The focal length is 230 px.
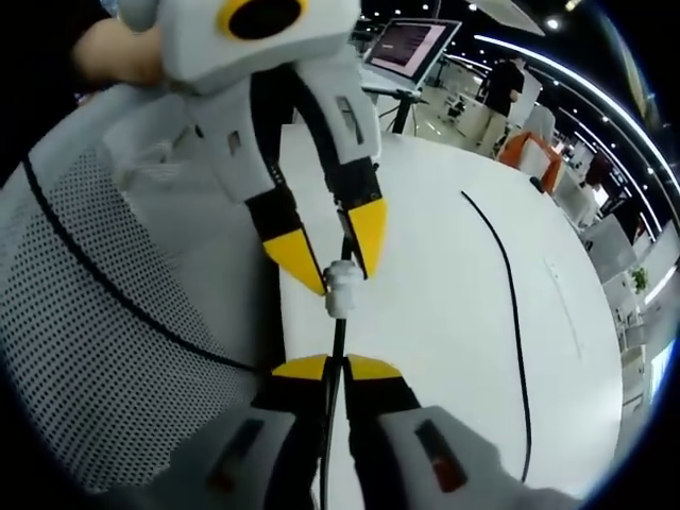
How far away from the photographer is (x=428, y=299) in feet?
0.834

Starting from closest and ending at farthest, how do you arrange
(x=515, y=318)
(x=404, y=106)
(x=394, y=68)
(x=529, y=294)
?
(x=515, y=318) < (x=529, y=294) < (x=394, y=68) < (x=404, y=106)

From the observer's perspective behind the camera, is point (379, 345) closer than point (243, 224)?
Yes

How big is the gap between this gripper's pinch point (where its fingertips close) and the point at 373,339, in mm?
97

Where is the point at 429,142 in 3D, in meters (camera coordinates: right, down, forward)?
(0.267, -0.343, 0.568)

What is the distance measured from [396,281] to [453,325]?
91 millimetres

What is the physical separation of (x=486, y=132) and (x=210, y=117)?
291.5cm

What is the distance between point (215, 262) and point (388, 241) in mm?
220

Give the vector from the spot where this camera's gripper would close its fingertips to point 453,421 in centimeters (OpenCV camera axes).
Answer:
(3.1, -1.1, -7.6)

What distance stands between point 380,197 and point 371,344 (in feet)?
0.510

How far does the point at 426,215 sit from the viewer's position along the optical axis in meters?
0.348

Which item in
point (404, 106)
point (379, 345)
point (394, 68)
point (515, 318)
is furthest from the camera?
point (404, 106)

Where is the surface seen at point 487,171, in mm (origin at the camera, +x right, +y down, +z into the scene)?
(464, -273, 561)

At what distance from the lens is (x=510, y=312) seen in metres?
0.263

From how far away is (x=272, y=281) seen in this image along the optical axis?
0.796ft

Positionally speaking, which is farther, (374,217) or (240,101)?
(374,217)

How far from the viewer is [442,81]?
126.54 inches

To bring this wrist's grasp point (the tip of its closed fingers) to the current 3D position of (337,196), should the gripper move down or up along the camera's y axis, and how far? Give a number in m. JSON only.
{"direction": "up", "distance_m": 0.093}

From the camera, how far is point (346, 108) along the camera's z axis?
8.9cm

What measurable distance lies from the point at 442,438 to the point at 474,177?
621mm

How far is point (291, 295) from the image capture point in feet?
0.744

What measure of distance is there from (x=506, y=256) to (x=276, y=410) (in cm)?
43.0

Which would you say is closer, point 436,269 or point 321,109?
point 321,109

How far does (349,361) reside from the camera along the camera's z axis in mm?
106

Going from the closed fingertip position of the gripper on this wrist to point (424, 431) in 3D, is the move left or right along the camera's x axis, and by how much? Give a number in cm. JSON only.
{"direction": "right", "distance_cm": 2.0}

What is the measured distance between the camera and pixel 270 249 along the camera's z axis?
108mm

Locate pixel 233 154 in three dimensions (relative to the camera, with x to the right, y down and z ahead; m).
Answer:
(-0.047, -0.045, 0.083)
